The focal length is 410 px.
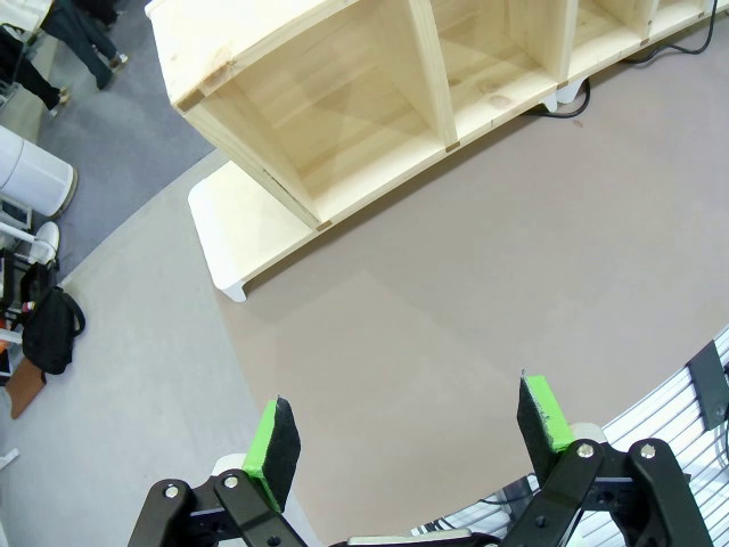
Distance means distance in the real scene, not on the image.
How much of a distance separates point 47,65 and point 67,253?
2.817m

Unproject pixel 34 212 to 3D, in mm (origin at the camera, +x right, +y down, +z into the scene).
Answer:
(-2353, -479, 2252)

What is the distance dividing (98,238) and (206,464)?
4.399 feet

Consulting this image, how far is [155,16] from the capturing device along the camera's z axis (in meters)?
0.306

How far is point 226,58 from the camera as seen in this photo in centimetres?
25.4

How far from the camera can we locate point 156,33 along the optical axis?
0.294 m

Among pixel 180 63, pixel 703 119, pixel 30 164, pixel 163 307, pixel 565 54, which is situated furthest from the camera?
pixel 30 164

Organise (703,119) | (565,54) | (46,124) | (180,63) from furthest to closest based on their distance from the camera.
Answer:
(46,124)
(703,119)
(565,54)
(180,63)

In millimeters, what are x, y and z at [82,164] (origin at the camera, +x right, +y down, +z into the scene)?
(-1801, -734, 2139)

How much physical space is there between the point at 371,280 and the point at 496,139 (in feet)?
0.884

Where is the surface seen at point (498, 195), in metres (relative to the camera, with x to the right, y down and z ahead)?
(0.180, -0.113, 0.529)

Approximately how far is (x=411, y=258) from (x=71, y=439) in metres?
2.175

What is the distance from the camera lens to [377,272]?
55.4 centimetres

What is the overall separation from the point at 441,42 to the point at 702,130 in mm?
432

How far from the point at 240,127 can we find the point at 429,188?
11.31 inches

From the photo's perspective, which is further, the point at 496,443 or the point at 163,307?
the point at 163,307

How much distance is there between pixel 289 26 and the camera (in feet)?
0.819

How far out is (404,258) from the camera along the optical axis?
1.797ft

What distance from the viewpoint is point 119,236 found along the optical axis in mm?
1860

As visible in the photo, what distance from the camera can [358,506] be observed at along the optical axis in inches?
19.14

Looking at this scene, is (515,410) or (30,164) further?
(30,164)

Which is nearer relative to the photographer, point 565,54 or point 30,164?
point 565,54

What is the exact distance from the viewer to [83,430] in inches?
65.77
